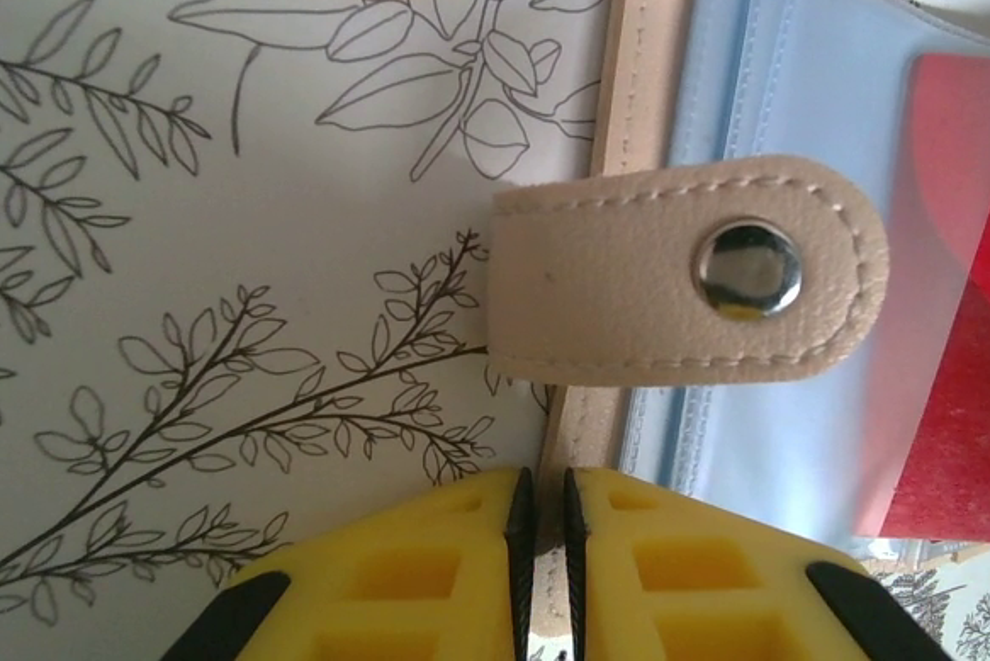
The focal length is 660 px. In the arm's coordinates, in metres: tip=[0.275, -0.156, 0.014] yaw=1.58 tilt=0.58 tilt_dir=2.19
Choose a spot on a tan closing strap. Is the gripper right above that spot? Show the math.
Tan closing strap: pixel (595, 299)
Where the gripper would land: (548, 496)
Error right in the picture ≈ -0.009 m (measured parallel to the ground, though from here the point appears right of the landing spot)
Error up in the picture ≈ 0.033 m
Picture right, in the arm's axes = (cos(yaw), sin(yaw)) = (cos(1.58), sin(1.58)) = (-0.009, 1.000)
Picture up, in the arm's axes = (-sin(yaw), cos(yaw)) = (-1.000, -0.009)
Move = error right * picture right + error up * picture up = -0.009 * (-0.009, 1.000) + 0.033 * (-1.000, -0.009) = (-0.033, -0.009) m
New position = tip + move = (0.275, -0.156) + (-0.033, -0.009) = (0.242, -0.165) m
Length of the move = sqrt((-0.033)^2 + (-0.009)^2) = 0.034 m
Lined up (within 0.02 m)? 0.034 >= 0.02, so no
